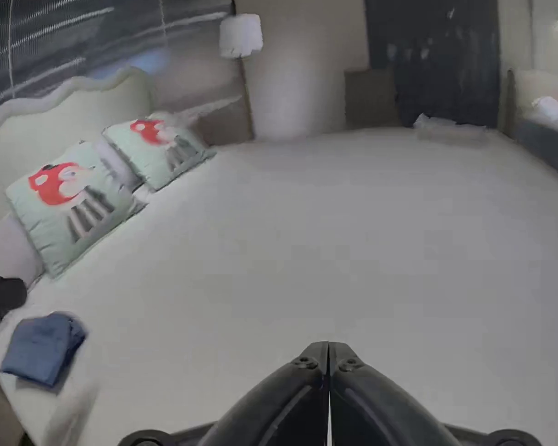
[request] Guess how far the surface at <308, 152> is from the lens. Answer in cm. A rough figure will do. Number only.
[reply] 100
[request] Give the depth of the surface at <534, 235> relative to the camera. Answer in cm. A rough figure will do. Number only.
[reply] 33
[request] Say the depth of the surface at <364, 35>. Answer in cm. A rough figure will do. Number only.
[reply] 208
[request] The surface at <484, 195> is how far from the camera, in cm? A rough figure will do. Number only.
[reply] 49
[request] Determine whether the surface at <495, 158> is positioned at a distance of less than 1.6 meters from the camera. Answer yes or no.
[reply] Yes.
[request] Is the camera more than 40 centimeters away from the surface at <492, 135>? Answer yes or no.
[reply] Yes.
